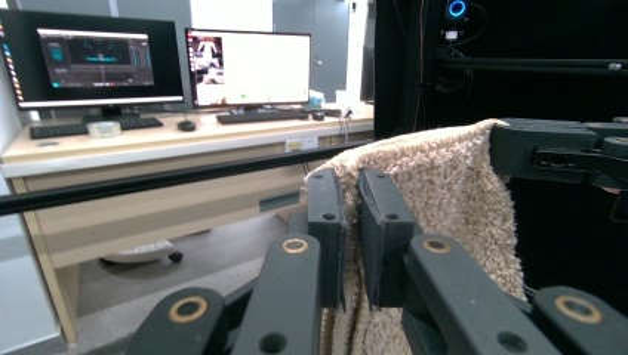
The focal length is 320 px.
<question>how far is the point at (594, 154) from the point at (221, 240) in real life
Use m. Return JSON.</question>
<answer>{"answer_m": 1.90}</answer>
<question>depth from camera for the point at (221, 240)
Use m. Return JSON.</question>
<answer>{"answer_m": 1.88}</answer>
<question>So which is further, the point at (33, 154) or the point at (117, 27)? Return JSON.</question>
<answer>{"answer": "point at (117, 27)"}</answer>
<question>Quick one: depth of the point at (234, 127)? Use m. Return JSON.</question>
<answer>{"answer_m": 1.39}</answer>
<question>Which is closest to the camera between the point at (482, 114) and the point at (594, 154)? Return JSON.</question>
<answer>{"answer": "point at (594, 154)"}</answer>
<question>For this image, determine the depth of the point at (264, 111). Use m. Return JSON.</question>
<answer>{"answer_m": 1.64}</answer>
